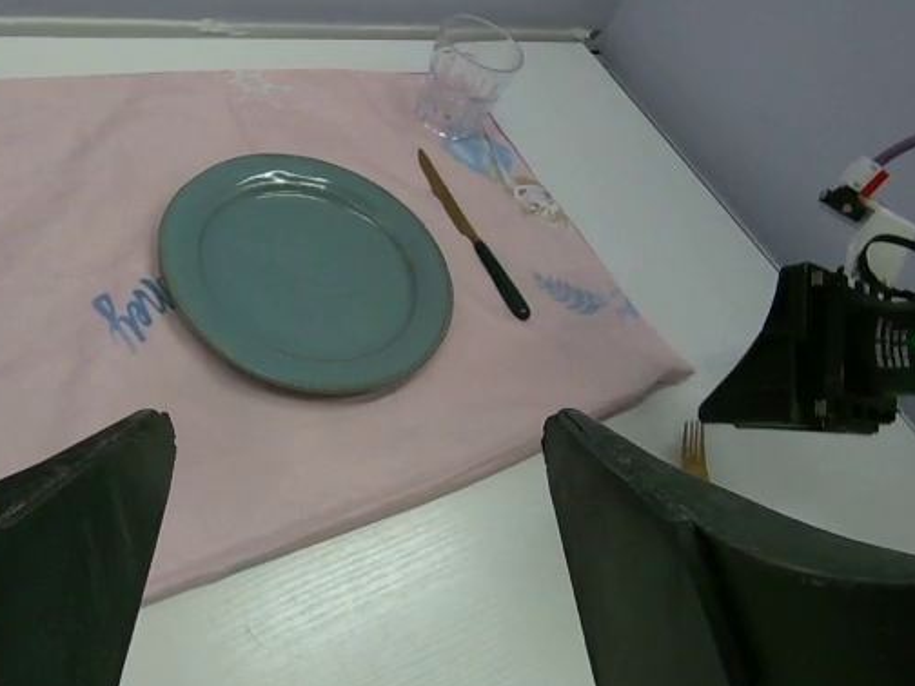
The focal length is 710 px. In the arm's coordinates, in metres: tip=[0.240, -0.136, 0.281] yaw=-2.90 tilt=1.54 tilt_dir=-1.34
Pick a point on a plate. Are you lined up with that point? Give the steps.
Plate: at (298, 267)
Spot straight below the gripper: (198, 684)
Gap right in the picture ≈ 0.027 m
Gap up in the picture ≈ 0.282 m
Picture right, in the arm's axes = (cos(yaw), sin(yaw)) = (cos(-2.90), sin(-2.90)) = (-0.971, -0.239)
Picture up, in the arm's axes = (-sin(yaw), cos(yaw)) = (0.239, -0.971)
Move = gap right × picture right + gap up × picture up = 0.027 × (-0.971, -0.239) + 0.282 × (0.239, -0.971) = (0.041, -0.280) m
Goal = tip + move = (0.240, -0.136) + (0.041, -0.280) = (0.281, -0.416) m
Distance to move = √(0.041² + (-0.280)²) = 0.283 m
Lined up (within 0.02 m)? 0.283 ≥ 0.02, so no
